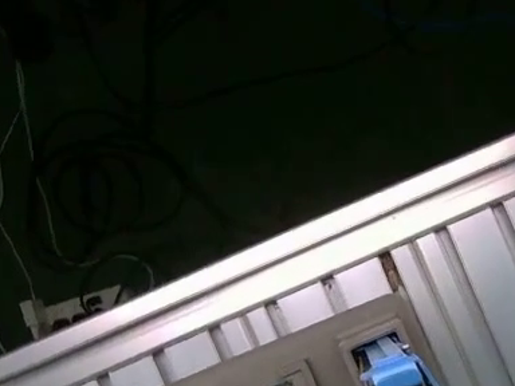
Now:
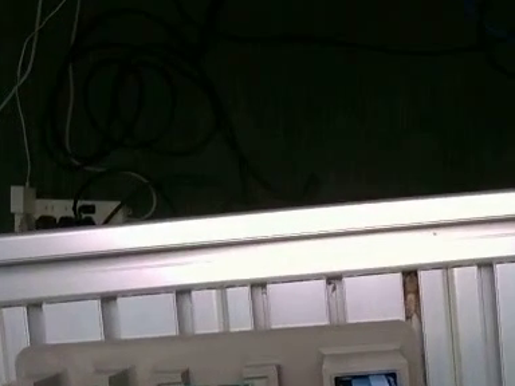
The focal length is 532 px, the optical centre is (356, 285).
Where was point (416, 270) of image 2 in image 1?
[388, 251]
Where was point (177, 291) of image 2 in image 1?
[209, 329]
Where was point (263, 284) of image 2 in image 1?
[274, 301]
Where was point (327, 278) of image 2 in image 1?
[321, 280]
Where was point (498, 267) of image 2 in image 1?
[450, 227]
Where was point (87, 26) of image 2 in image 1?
[40, 138]
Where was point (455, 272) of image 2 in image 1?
[418, 243]
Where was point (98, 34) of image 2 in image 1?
[52, 142]
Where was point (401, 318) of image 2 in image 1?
[389, 291]
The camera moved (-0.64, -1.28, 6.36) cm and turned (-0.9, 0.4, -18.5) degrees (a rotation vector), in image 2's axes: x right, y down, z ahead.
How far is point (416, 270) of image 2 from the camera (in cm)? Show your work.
In image 1: (388, 251)
Lens distortion: small
Corrected for the turn = (388, 251) rotated by (0.9, -0.4, 18.5) degrees = (395, 254)
Shift in x = 395 − 416 = -21 px
Pixels from centre = 395 − 356 = 39 px
Depth = (focal length × move right − pixels from centre × move ahead) ÷ shift = (532 × (-0.64) − 39 × 6.36) ÷ (-21) = (-340.48 − 248.04) ÷ (-21) = -588.52 ÷ (-21) = 28.0 cm
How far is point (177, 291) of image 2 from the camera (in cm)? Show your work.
In image 1: (209, 329)
Lens distortion: small
Corrected for the turn = (209, 329) rotated by (0.9, -0.4, 18.5) degrees = (200, 271)
Shift in x = 200 − 177 = 23 px
Pixels from centre = 200 − 356 = -156 px
Depth = (focal length × move right − pixels from centre × move ahead) ÷ shift = (532 × (-0.64) − (-156) × 6.36) ÷ 23 = (-340.48 − (-992.16)) ÷ 23 = 651.68 ÷ 23 = 28.3 cm
